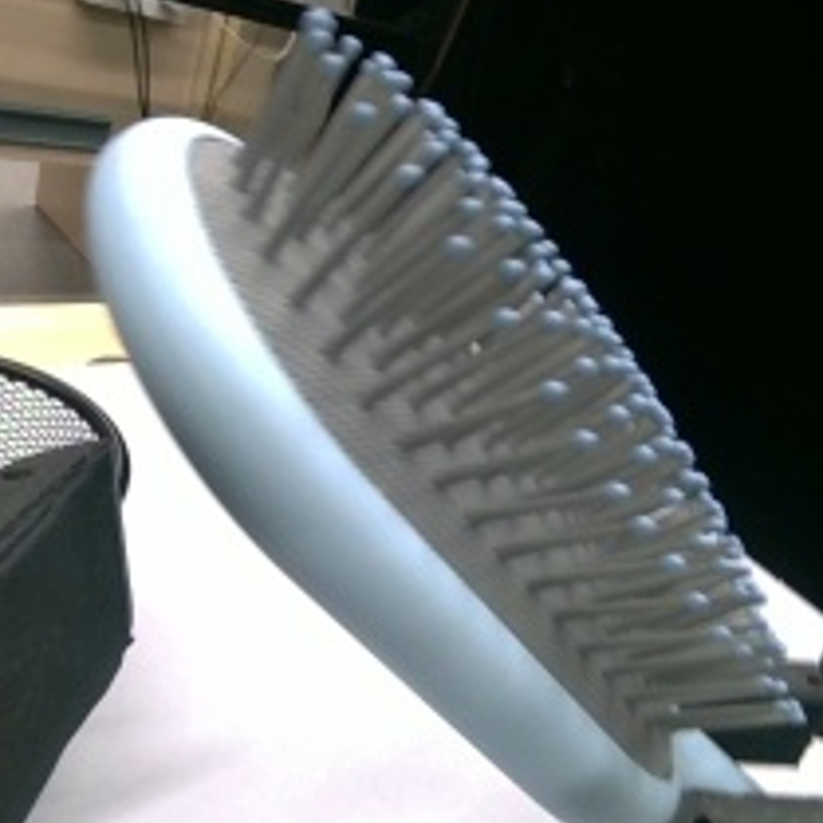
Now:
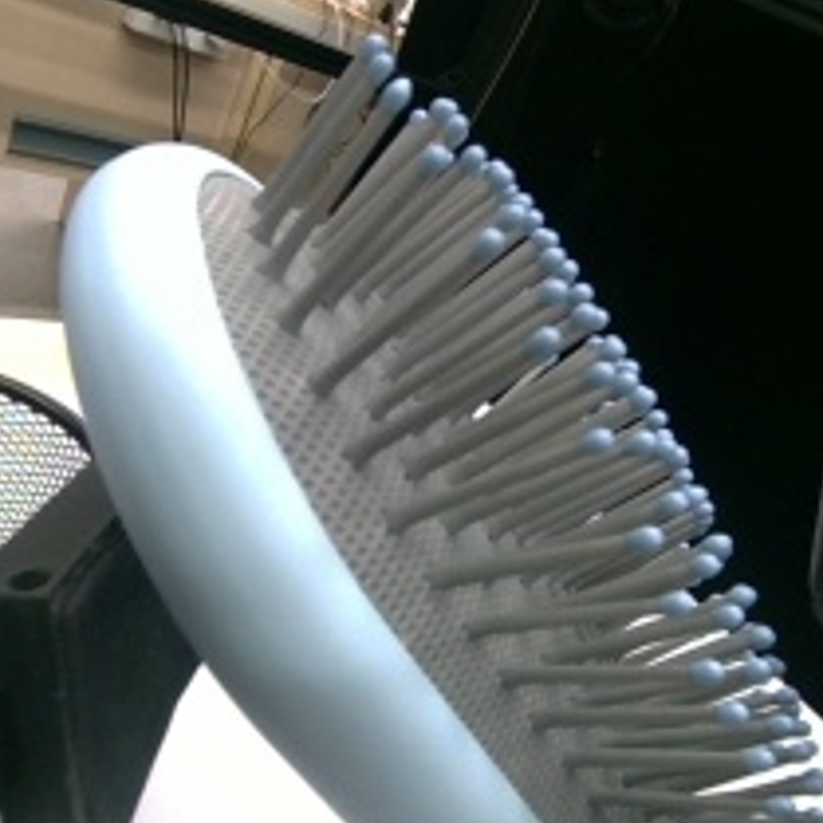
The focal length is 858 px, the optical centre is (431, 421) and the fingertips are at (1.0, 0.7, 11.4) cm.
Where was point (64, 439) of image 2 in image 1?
[63, 411]
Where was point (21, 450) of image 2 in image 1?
[24, 426]
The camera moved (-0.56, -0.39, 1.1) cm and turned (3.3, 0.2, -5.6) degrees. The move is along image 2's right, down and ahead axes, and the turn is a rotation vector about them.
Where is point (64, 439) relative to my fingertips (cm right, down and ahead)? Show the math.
In image 1: (63, 411)
Lens distortion: small
With the camera's turn undone = (63, 411) rotated by (-3.3, -0.2, 5.6) degrees = (60, 424)
Disparity in y = 424 - 439 = -15 px
Pixels from centre = 424 - 421 = 3 px
Depth = (focal length × move down - pixels from centre × move ahead) / disparity = (858 × (-0.39) - 3 × 1.1) / (-15) = (-334.62 - 3.3) / (-15) = -337.92 / (-15) = 22.5 cm
Right of the camera = (x - centre x) × depth / focal length = (64 - 431) × 22.5 / 858 = -9.6 cm
Down from the camera = (y - centre y) × depth / focal length = (439 - 421) × 22.5 / 858 = 0.5 cm
From the fingertips = (right, down, depth) - fingertips = (-9.6, 0.5, 22.5) - (1.0, 0.7, 11.4) = (-10.6, -0.2, 11.1) cm
Between the fingers? no
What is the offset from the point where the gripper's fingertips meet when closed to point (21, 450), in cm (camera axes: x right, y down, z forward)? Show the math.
In image 1: (24, 426)
Lens distortion: small
With the camera's turn undone = (24, 426) rotated by (-3.3, -0.2, 5.6) degrees = (19, 435)
Disparity in y = 435 - 450 = -15 px
Pixels from centre = 435 - 421 = 14 px
Depth = (focal length × move down - pixels from centre × move ahead) / disparity = (858 × (-0.39) - 14 × 1.1) / (-15) = (-334.62 - 15.4) / (-15) = -350.02 / (-15) = 23.3 cm
Right of the camera = (x - centre x) × depth / focal length = (21 - 431) × 23.3 / 858 = -11.1 cm
Down from the camera = (y - centre y) × depth / focal length = (450 - 421) × 23.3 / 858 = 0.8 cm
From the fingertips = (right, down, depth) - fingertips = (-11.1, 0.8, 23.3) - (1.0, 0.7, 11.4) = (-12.1, 0.1, 11.9) cm
Between the fingers? no
